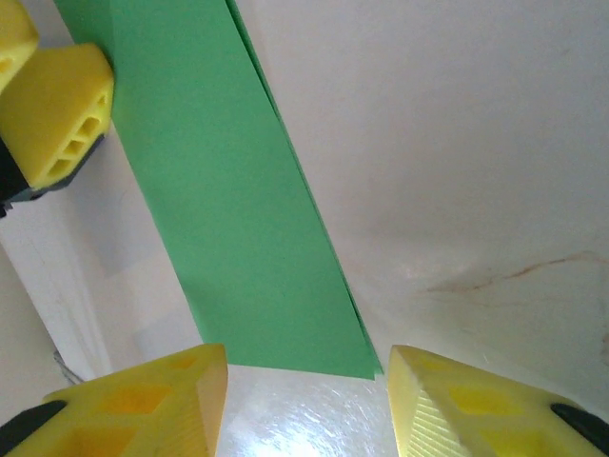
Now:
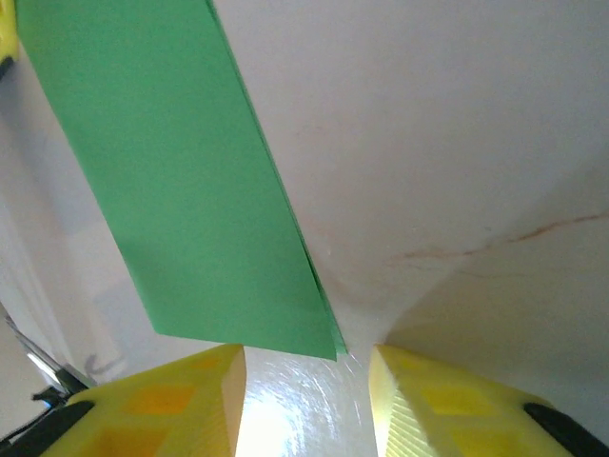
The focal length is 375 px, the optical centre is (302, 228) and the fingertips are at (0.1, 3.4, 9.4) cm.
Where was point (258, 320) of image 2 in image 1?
[302, 346]
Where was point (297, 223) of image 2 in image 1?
[340, 265]
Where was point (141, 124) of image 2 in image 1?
[211, 186]
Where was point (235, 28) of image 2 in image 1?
[293, 121]
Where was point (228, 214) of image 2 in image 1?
[281, 258]
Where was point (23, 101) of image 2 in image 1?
[107, 165]
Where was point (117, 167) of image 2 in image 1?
[187, 219]
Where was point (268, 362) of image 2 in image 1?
[312, 385]
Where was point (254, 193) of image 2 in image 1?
[304, 242]
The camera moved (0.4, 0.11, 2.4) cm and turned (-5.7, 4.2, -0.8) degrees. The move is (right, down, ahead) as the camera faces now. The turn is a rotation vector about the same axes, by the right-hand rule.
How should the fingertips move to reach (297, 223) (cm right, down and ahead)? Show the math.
Same point in image 1: (340, 265)
Lens distortion: small
Without the rotation = (340, 265) rotated by (5.7, -4.2, 0.8) degrees = (312, 228)
Shift in x = 312 − 297 = 15 px
Pixels from centre = 312 − 302 = 10 px
Depth = (focal length × move right − pixels from centre × move ahead) / shift = (375 × 0.4 − 10 × 2.4) / 15 = (150 − 24) / 15 = 126 / 15 = 8.4 cm
Right of the camera = (x − centre x) × depth / focal length = (297 − 302) × 8.4 / 375 = -0.1 cm
Down from the camera = (y − centre y) × depth / focal length = (223 − 228) × 8.4 / 375 = -0.1 cm
Offset = (right, down, depth) − fingertips = (-0.1, -0.1, 8.4) − (0.1, 3.4, 9.4) = (-0.2, -3.5, -1.0) cm
Between the fingers? no
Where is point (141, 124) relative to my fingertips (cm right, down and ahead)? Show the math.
Same point in image 1: (211, 186)
Lens distortion: small
Without the rotation = (211, 186) rotated by (5.7, -4.2, 0.8) degrees = (180, 145)
Shift in x = 180 − 141 = 39 px
Pixels from centre = 180 − 302 = -122 px
Depth = (focal length × move right − pixels from centre × move ahead) / shift = (375 × 0.4 − (-122) × 2.4) / 39 = (150 − (-292.8)) / 39 = 442.8 / 39 = 11.4 cm
Right of the camera = (x − centre x) × depth / focal length = (141 − 302) × 11.4 / 375 = -4.9 cm
Down from the camera = (y − centre y) × depth / focal length = (124 − 228) × 11.4 / 375 = -3.2 cm
Offset = (right, down, depth) − fingertips = (-4.9, -3.2, 11.4) − (0.1, 3.4, 9.4) = (-5.0, -6.6, 2.0) cm
Between the fingers? no
